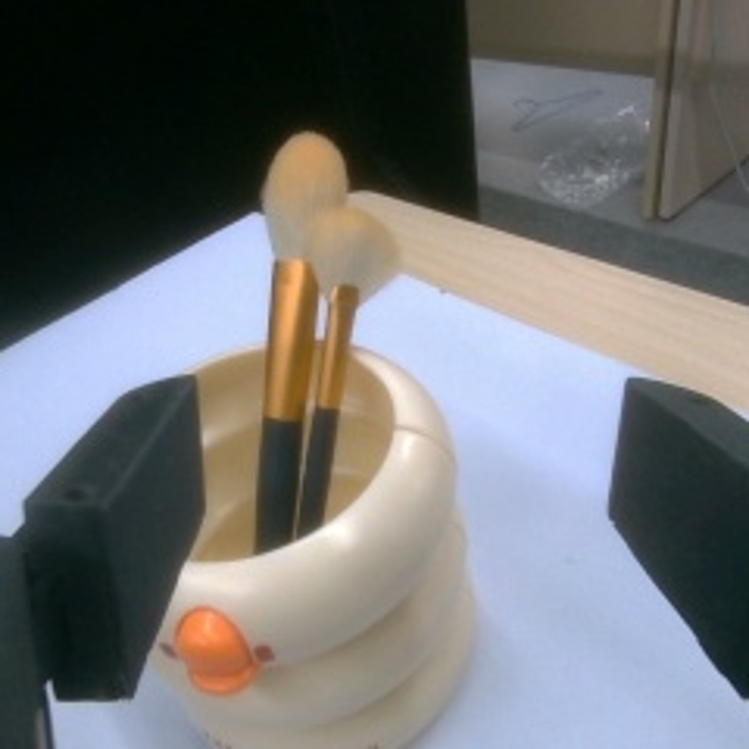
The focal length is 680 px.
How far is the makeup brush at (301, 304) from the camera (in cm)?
19.3
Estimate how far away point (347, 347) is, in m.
0.194
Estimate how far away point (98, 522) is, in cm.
6.7
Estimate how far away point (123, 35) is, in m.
0.738
